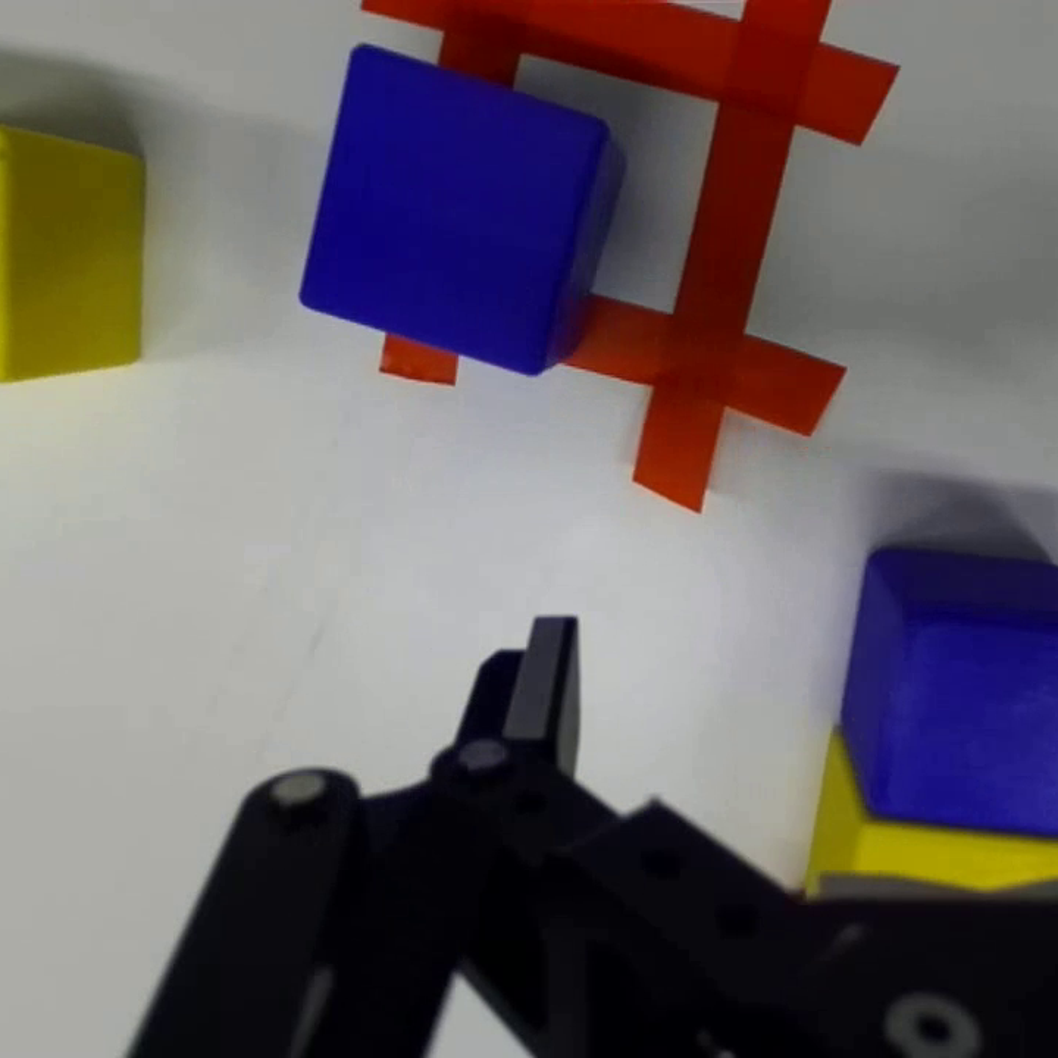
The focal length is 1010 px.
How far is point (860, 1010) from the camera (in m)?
0.072
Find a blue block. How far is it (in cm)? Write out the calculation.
Location: (473, 174)
Edge pixels: (422, 342), (498, 85)
Size in the image = sqrt((498 - 422)^2 + (342 - 85)^2) = 268 px
True size: about 4.9 cm
Distance from the camera = focal length * true size / size in the image = 1010 * 4.9 / 268 = 18.5 cm
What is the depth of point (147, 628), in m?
0.266
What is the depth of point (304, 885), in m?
0.091
